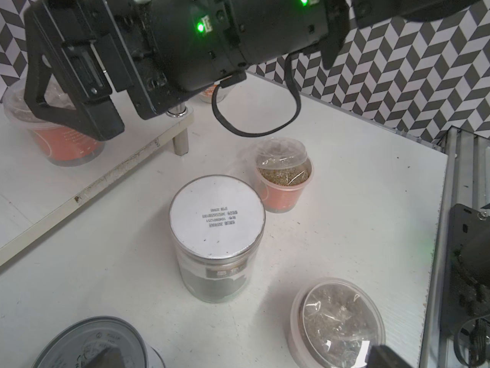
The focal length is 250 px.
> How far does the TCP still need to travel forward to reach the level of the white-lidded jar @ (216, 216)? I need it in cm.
13 cm forward.
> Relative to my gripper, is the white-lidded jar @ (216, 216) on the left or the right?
Left, no doubt.
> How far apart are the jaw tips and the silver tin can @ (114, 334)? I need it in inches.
The gap is 5 in.
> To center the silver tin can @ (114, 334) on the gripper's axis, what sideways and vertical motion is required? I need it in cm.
It's 8 cm left and 7 cm down.
